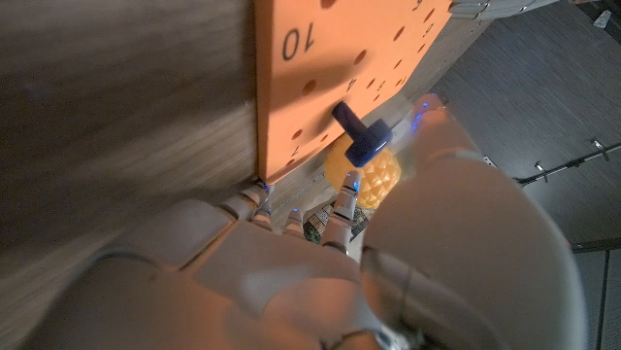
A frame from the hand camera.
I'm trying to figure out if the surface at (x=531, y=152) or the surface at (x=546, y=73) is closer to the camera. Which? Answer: surface at (x=546, y=73)
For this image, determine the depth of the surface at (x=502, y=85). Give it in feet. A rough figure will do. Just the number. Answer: 5
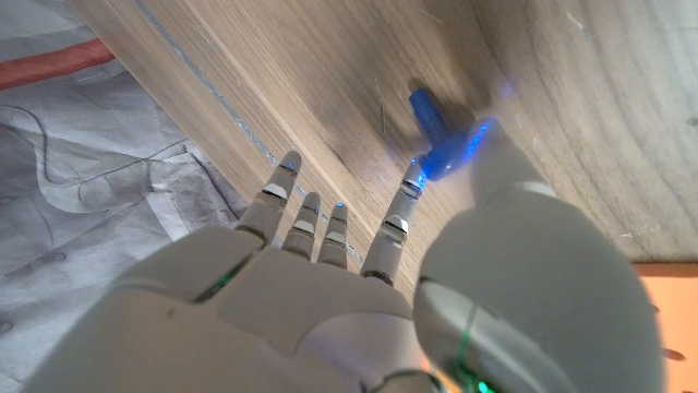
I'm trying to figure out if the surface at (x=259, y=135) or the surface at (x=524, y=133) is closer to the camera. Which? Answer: surface at (x=524, y=133)
